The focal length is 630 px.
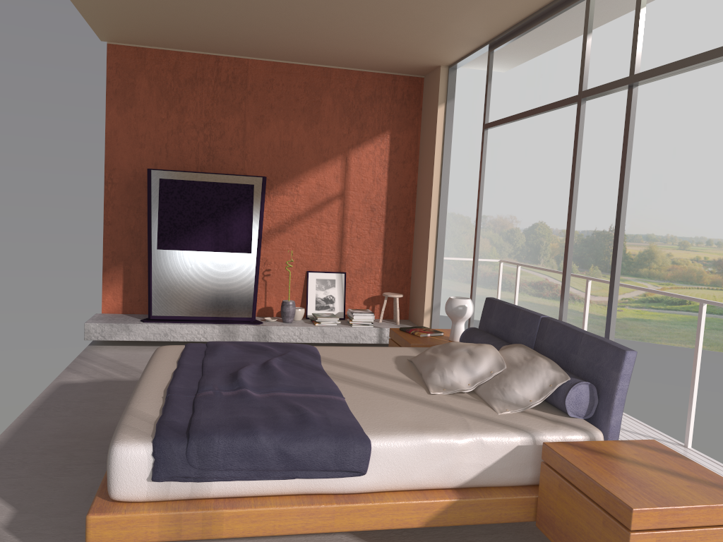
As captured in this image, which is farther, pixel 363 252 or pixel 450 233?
pixel 450 233

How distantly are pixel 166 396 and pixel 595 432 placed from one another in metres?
2.05

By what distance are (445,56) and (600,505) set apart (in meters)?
5.06

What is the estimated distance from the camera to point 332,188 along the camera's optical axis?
23.7 ft

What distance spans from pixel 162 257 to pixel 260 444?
14.2 feet

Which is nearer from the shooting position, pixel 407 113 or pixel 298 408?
pixel 298 408

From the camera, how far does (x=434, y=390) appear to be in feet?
11.2

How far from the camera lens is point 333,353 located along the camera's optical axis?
4209mm

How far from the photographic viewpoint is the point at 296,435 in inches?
103

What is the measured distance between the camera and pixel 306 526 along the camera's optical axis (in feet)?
8.51

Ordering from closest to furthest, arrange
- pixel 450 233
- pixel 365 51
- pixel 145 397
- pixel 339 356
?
pixel 145 397 < pixel 339 356 < pixel 365 51 < pixel 450 233

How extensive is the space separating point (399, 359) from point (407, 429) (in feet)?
4.46

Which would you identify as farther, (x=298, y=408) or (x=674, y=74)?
(x=674, y=74)

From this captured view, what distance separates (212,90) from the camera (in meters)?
6.84

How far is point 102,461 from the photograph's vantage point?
3641 mm

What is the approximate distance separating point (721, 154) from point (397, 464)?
70.2ft

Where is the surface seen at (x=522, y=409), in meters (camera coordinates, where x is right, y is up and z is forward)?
(0.81, -0.70, 3.14)

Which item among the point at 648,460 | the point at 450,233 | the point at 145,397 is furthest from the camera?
the point at 450,233

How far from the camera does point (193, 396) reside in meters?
3.05

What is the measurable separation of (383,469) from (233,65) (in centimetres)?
540

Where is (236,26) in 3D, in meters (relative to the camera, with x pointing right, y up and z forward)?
(-1.15, 2.24, 5.74)

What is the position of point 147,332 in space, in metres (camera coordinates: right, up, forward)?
(-2.19, -0.62, 6.40)

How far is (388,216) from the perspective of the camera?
7.41 m
